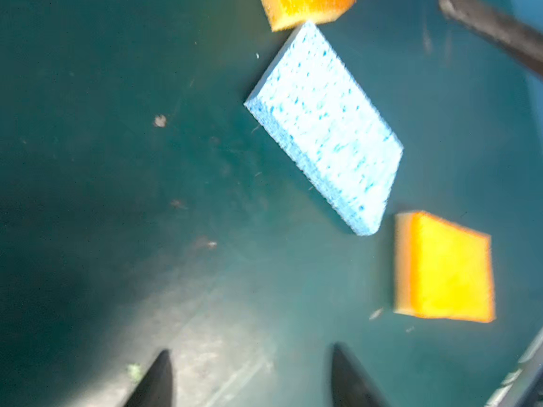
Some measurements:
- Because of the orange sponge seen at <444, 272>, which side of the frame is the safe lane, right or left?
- Left.
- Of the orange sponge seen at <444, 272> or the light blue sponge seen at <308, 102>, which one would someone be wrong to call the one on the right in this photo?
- The light blue sponge.
